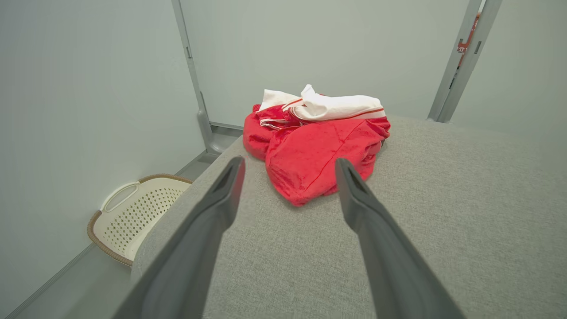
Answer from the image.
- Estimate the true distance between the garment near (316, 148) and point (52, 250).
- About 62.9 cm.
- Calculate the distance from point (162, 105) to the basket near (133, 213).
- About 32.6 cm.
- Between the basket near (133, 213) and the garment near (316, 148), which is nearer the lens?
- The garment.
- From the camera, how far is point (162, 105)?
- About 63.8 cm.
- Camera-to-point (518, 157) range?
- About 34.3 cm.
